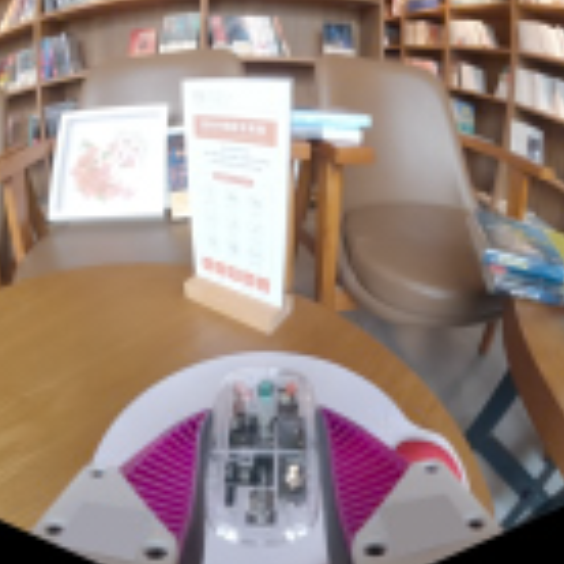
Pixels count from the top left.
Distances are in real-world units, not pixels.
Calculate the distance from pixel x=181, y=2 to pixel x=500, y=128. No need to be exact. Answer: Approximately 2.4 meters.
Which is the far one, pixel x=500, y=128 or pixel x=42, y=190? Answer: That's pixel x=500, y=128.
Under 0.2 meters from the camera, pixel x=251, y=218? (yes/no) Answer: no
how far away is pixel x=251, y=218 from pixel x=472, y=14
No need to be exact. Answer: Looks like 2.9 meters.
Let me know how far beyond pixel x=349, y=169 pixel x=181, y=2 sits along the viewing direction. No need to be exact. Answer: Pixel x=181, y=2 sits 0.5 meters further back.
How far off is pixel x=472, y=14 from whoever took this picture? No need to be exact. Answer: About 1.8 meters from the camera.
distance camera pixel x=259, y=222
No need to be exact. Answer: 0.3 meters, roughly.
